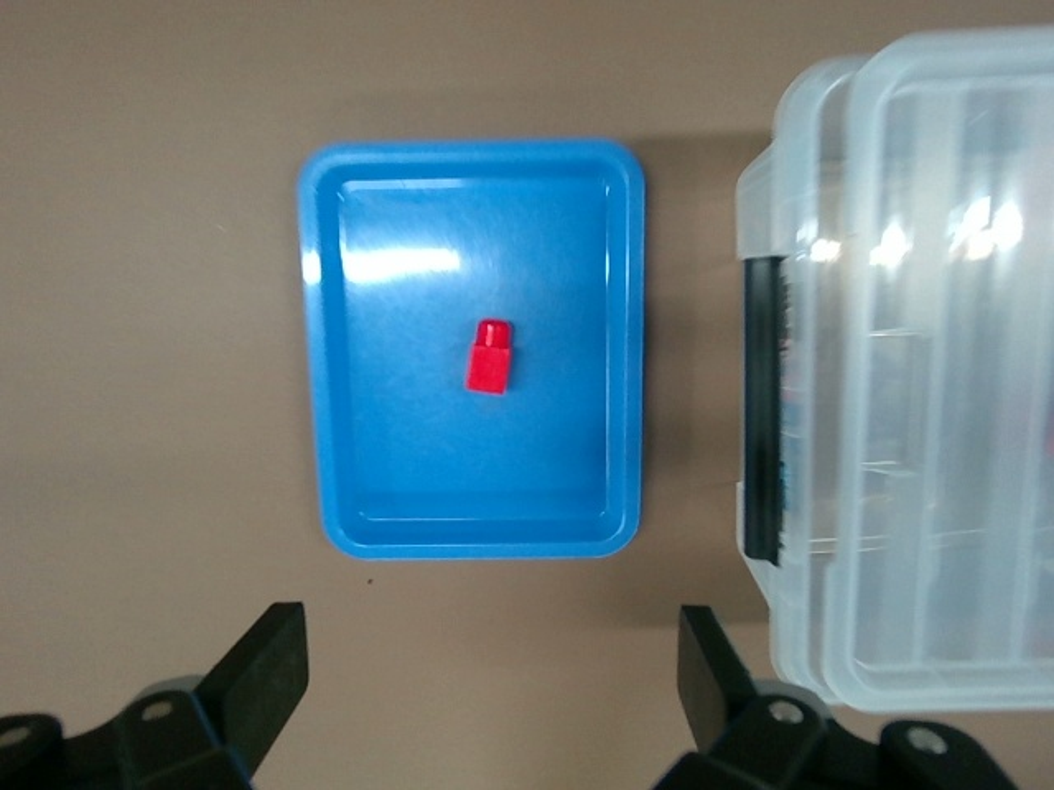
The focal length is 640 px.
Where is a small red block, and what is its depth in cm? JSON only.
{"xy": [491, 349], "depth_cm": 50.0}
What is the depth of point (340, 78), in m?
0.493
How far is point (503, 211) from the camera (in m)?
0.511
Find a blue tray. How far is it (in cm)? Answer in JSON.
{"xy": [430, 239], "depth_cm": 51.4}
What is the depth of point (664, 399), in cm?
53.8
